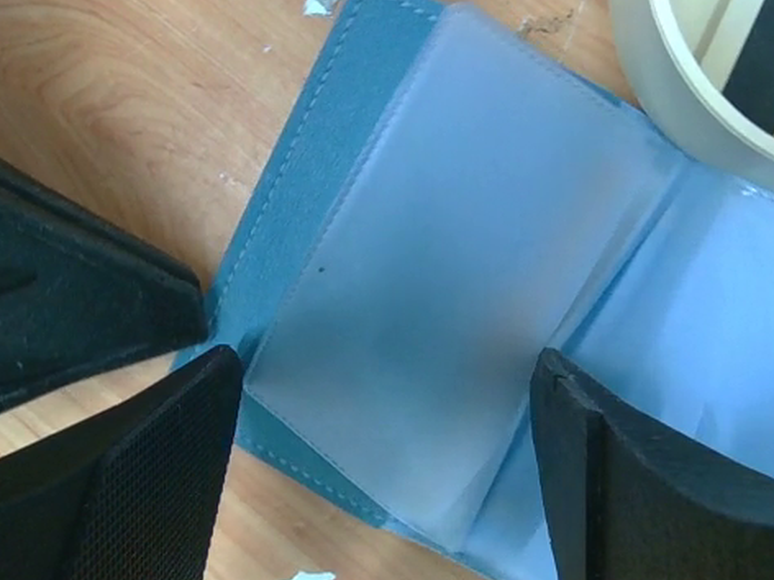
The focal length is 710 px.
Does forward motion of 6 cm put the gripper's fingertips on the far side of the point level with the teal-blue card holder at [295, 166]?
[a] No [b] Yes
[b]
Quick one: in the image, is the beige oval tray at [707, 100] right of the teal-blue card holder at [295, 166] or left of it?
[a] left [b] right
[b]
